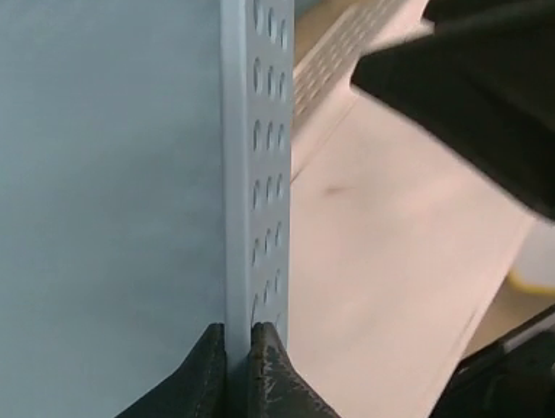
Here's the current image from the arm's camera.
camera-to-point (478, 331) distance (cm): 50.2
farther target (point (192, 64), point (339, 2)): point (339, 2)
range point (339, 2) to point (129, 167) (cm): 31.4
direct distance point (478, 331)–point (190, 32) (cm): 41.3
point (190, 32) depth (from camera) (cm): 18.8
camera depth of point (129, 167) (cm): 19.4
